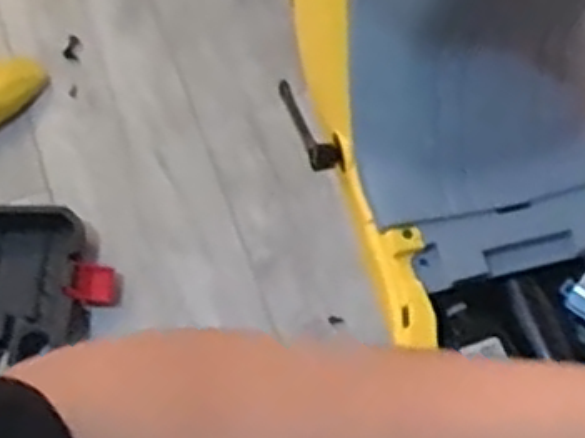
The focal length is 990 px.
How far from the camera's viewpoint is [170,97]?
3.737 feet

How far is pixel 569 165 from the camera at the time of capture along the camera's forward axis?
2.804 ft

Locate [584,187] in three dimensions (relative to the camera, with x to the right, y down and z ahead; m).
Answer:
(0.256, -0.028, 0.867)

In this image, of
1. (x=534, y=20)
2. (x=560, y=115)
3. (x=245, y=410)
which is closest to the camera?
(x=245, y=410)

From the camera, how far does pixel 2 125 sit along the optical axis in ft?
3.897

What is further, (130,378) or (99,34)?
(99,34)

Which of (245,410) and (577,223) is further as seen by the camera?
(577,223)

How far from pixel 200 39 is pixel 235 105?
104mm

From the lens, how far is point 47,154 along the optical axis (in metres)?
1.176

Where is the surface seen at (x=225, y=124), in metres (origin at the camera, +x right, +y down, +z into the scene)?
(-0.077, -0.110, 1.141)

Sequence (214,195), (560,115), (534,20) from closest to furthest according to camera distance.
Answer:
(534,20)
(560,115)
(214,195)

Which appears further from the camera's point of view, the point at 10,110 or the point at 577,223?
the point at 10,110

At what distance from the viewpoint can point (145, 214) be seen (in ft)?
3.739

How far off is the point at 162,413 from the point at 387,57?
1.729 feet

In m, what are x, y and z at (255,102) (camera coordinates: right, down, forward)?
(-0.042, -0.135, 1.145)

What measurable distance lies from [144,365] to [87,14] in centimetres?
105.4

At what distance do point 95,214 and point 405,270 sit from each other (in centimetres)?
44.8

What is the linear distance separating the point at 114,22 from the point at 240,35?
0.189 metres

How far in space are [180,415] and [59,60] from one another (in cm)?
99.4

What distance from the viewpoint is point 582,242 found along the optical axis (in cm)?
85.3

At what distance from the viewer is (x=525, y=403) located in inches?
11.50

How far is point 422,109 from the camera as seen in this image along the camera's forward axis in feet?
2.622

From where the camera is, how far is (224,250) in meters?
1.126
